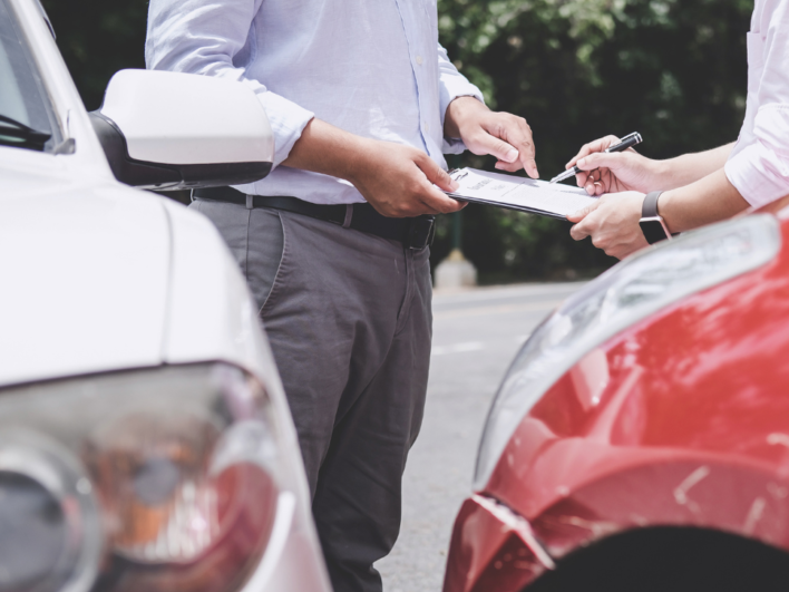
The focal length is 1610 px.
What distance separates the gray trousers at (x=342, y=378) from the camera (feet)? Just the number.
Answer:
8.2
Can you measure the white paper form at (x=518, y=193) to the gray trousers at (x=342, y=378) (feet)? Just the number.
Answer:
1.3
